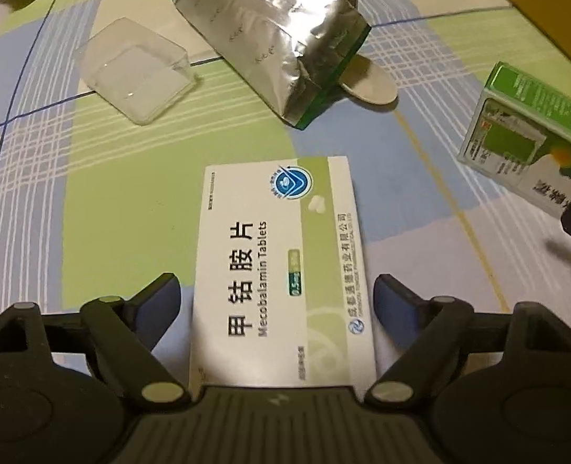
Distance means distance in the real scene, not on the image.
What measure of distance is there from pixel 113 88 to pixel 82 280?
0.484ft

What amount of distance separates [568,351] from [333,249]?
0.098m

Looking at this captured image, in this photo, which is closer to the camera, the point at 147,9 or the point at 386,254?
the point at 386,254

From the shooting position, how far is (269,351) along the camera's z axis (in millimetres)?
140

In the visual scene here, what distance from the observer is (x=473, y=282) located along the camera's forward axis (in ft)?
0.588

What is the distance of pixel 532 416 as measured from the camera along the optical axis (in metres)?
0.052

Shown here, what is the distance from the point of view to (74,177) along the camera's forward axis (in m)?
0.227

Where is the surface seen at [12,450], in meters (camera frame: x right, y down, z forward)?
(-0.041, 0.035, 0.043)

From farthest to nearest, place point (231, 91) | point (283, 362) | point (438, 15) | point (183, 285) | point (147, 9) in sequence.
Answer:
point (147, 9), point (438, 15), point (231, 91), point (183, 285), point (283, 362)

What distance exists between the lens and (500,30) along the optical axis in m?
0.264

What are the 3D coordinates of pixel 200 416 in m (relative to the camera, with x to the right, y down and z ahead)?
(-0.014, 0.031, 0.060)

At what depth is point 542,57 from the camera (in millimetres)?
247

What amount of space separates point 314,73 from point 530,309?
0.592 feet

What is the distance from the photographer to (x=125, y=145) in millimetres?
234

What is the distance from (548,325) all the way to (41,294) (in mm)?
230

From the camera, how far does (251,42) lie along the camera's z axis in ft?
0.743

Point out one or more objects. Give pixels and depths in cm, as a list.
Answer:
- white tablet box (283, 266): 15.2 cm
